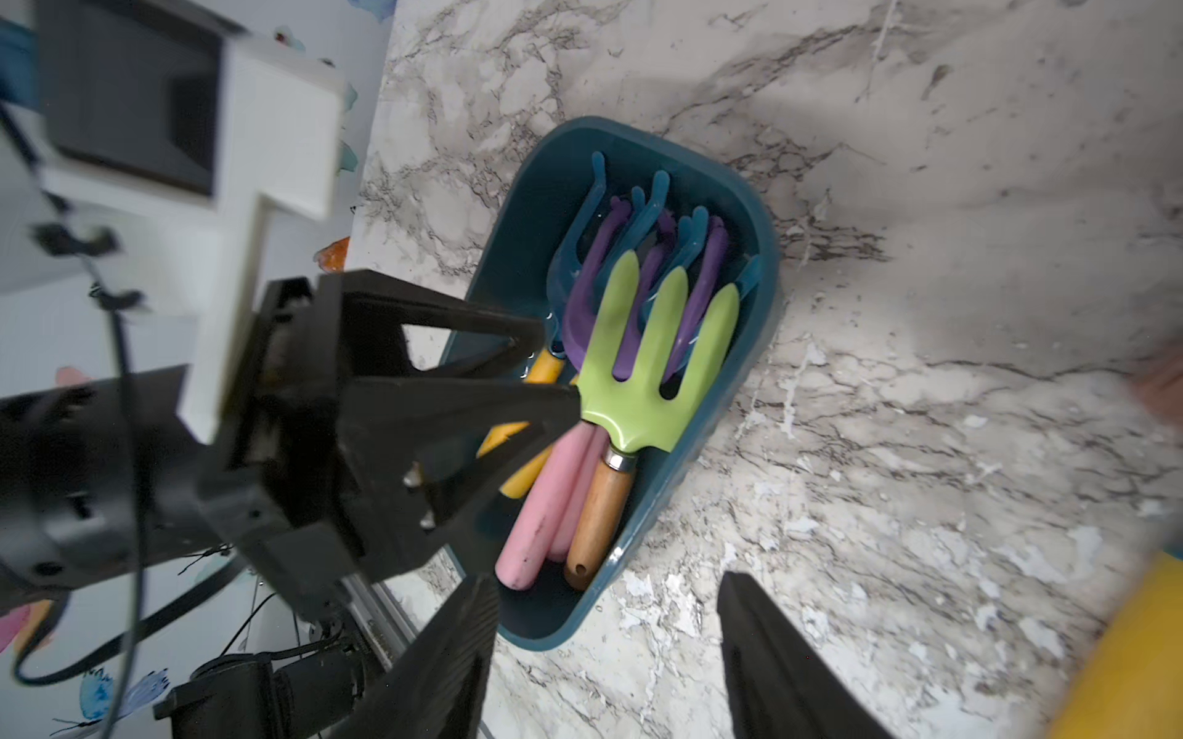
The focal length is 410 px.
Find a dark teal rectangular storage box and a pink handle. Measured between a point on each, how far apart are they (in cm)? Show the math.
Dark teal rectangular storage box: at (544, 614), depth ≈ 22.8 cm
Pink handle: at (519, 563), depth ≈ 23.9 cm
Offset in the image plane ≈ 2.6 cm
Depth offset = 23.9 - 22.8 = 1.1 cm
Total distance = sqrt(offset in the image plane^2 + depth offset^2) = sqrt(2.6^2 + 1.1^2) = 2.8 cm
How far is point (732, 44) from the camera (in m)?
0.234
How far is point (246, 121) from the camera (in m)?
0.073
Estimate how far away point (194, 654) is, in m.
0.575
